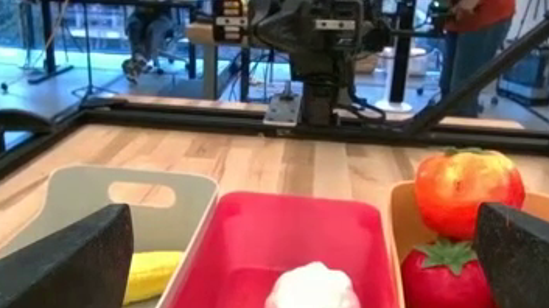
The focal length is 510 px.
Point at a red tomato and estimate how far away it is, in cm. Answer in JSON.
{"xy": [465, 178], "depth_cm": 34.1}
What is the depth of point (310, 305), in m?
0.315
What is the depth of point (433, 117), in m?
0.745
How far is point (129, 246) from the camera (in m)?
0.105
